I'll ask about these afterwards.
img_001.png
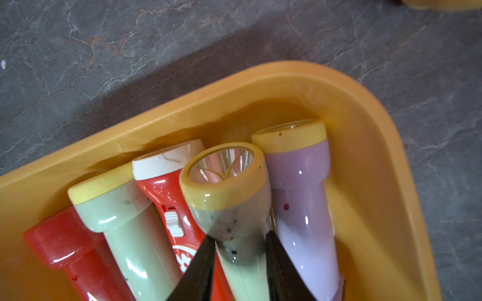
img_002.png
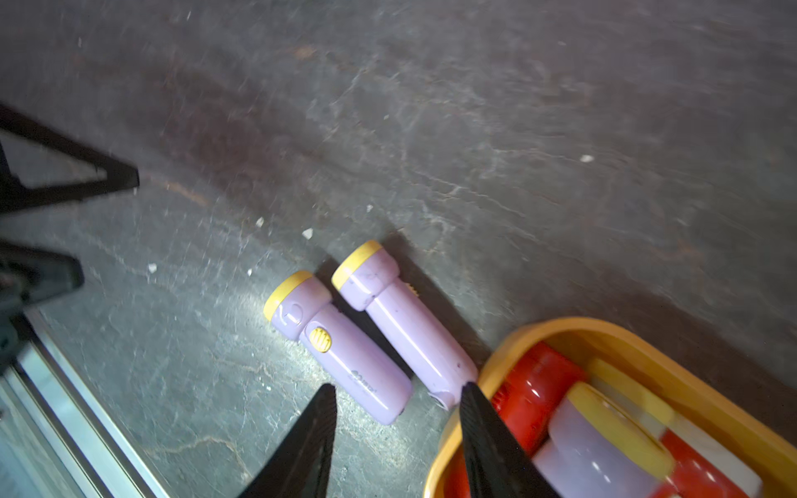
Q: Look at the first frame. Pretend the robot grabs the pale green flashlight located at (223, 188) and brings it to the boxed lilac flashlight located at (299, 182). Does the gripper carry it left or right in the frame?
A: right
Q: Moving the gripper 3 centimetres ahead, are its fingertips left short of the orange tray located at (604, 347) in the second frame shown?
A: yes
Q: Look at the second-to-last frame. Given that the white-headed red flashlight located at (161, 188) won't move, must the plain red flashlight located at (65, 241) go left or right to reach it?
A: right
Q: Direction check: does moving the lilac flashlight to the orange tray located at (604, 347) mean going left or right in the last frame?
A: right
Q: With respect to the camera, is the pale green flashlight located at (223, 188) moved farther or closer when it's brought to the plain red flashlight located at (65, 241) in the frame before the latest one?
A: farther
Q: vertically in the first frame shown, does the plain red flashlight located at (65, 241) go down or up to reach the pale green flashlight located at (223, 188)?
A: up
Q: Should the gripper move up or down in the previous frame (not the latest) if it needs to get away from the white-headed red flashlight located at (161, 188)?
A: down
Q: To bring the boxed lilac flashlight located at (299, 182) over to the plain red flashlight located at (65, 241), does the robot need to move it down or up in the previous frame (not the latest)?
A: down
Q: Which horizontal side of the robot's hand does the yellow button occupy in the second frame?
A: left
